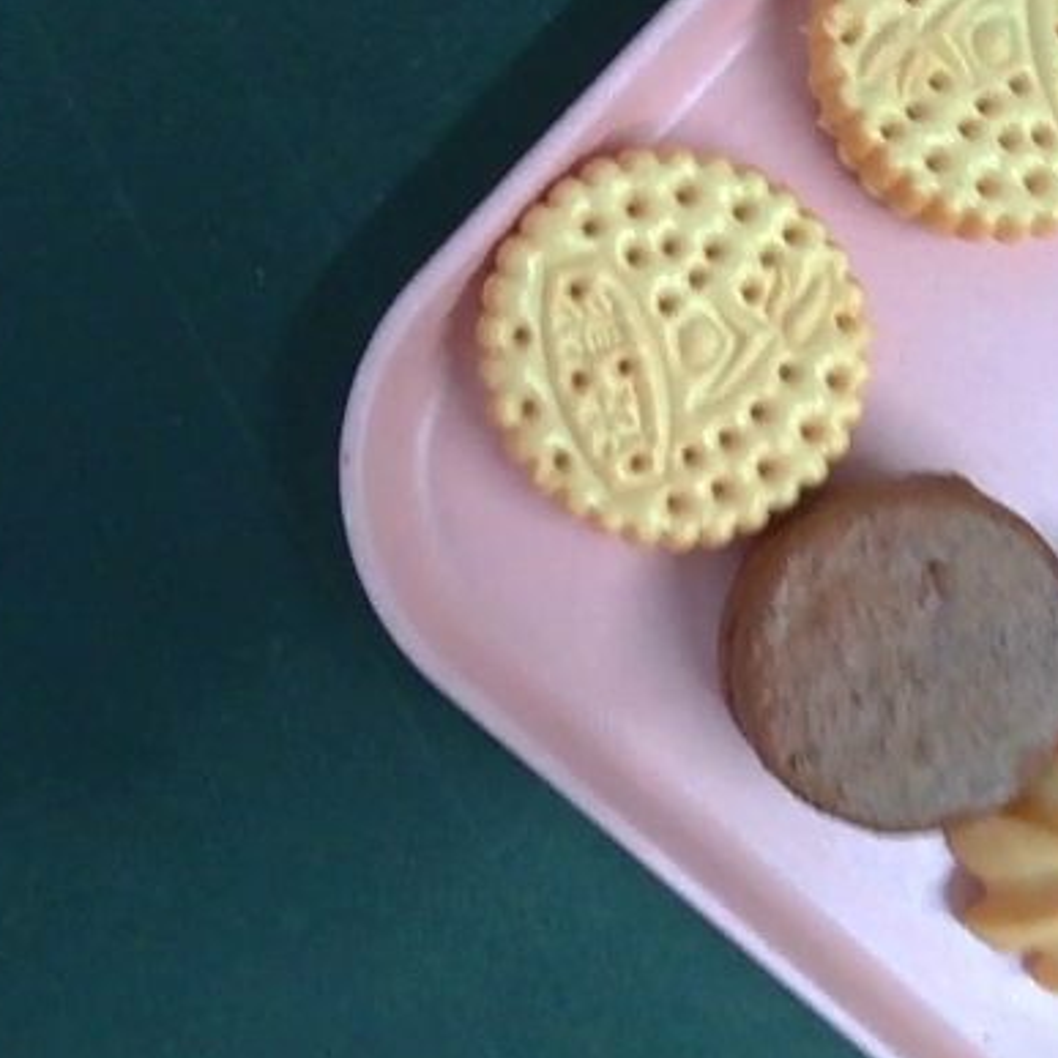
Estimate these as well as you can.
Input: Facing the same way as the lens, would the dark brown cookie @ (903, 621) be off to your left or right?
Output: Right.
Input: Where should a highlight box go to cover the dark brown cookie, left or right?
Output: Right.
